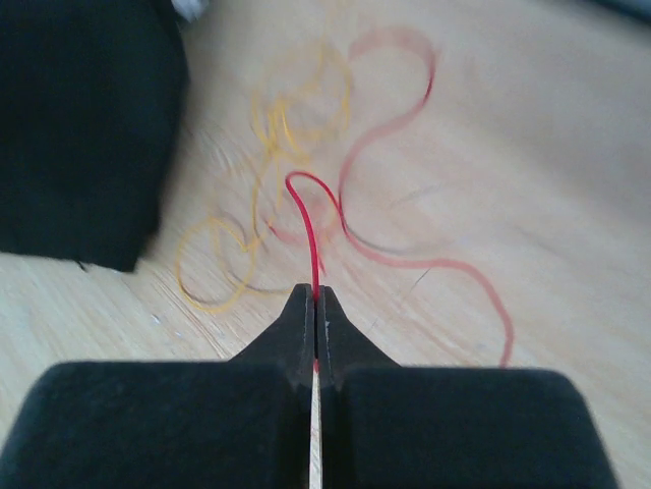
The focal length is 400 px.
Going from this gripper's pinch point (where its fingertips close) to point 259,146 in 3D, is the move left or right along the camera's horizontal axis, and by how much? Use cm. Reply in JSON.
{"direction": "left", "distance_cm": 5.3}

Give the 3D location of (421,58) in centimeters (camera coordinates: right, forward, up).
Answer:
(7.2, 30.6, 14.5)

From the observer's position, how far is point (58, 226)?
371 mm

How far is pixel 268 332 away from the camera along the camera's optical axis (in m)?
0.096

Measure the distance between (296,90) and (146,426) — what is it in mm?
340

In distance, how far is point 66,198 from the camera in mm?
358

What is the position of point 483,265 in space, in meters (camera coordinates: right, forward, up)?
(0.107, 0.274, -0.013)

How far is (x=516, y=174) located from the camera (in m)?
0.274

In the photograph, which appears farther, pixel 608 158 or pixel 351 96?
pixel 351 96

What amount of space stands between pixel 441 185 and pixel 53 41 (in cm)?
31.5

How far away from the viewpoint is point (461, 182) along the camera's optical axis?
0.935 ft

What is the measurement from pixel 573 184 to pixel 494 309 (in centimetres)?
9.7

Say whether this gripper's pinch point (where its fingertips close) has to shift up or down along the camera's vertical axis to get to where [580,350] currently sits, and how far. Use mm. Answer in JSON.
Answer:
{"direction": "down", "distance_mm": 47}

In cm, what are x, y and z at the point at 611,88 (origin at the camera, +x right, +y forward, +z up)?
(18.8, 26.1, 10.5)

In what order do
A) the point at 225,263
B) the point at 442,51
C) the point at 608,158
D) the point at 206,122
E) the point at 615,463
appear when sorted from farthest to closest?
the point at 206,122 → the point at 225,263 → the point at 442,51 → the point at 608,158 → the point at 615,463

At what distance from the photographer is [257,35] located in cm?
35.7

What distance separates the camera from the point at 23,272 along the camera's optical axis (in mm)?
414

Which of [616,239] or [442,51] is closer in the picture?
[616,239]

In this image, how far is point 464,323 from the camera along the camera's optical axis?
0.273 metres

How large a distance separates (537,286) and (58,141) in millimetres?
394

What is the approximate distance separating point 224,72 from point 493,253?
280 mm

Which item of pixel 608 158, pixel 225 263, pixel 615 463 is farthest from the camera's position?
pixel 225 263

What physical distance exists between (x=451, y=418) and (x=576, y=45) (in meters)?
0.326

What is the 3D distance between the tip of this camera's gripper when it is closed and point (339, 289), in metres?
0.156

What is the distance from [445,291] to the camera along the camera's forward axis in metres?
0.280

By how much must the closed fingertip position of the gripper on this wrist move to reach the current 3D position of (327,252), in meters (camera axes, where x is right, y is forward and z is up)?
(0.005, 0.162, 0.014)

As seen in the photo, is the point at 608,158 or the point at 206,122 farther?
the point at 206,122
